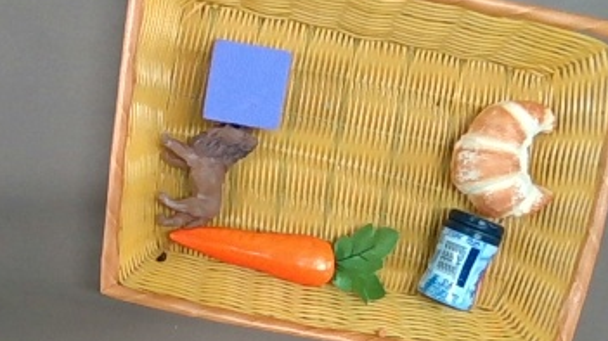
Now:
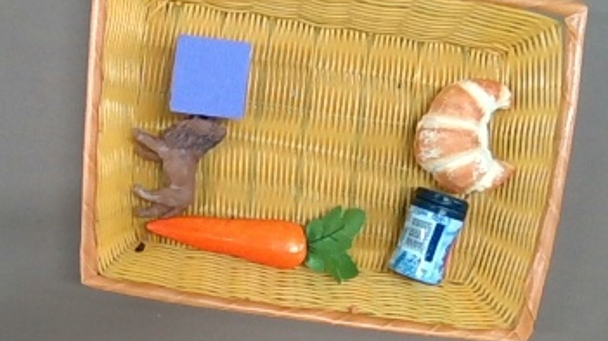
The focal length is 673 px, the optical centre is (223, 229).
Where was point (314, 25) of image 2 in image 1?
[354, 36]
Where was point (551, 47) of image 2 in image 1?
[600, 72]
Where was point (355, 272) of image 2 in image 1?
[382, 293]
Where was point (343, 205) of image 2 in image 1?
[374, 223]
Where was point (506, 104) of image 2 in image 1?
[549, 128]
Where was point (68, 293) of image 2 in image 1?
[83, 300]
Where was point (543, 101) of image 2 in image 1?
[588, 127]
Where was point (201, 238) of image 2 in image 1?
[226, 250]
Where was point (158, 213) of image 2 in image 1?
[182, 223]
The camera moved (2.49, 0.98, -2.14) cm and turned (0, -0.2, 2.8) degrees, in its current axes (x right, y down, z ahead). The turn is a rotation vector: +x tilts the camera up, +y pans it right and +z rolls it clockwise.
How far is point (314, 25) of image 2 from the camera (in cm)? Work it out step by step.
Same point in image 1: (354, 36)
Lens distortion: small
Without the rotation = (354, 36) rotated by (0, 0.2, -2.8) degrees = (347, 30)
Parallax in x = 347 - 314 = 33 px
Pixels from centre = 347 - 223 = 124 px
Depth = (focal length * move right - pixels from centre * move ahead) / parallax = (673 * 2.49 - 124 * (-2.14)) / 33 = (1675.77 - (-265.36)) / 33 = 1941.13 / 33 = 58.8 cm
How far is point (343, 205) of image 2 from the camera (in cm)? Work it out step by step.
Same point in image 1: (374, 223)
Lens distortion: small
Without the rotation = (374, 223) rotated by (0, 0.2, -2.8) degrees = (376, 216)
Parallax in x = 376 - 343 = 33 px
Pixels from centre = 376 - 223 = 153 px
Depth = (focal length * move right - pixels from centre * move ahead) / parallax = (673 * 2.49 - 153 * (-2.14)) / 33 = (1675.77 - (-327.42)) / 33 = 2003.19 / 33 = 60.7 cm
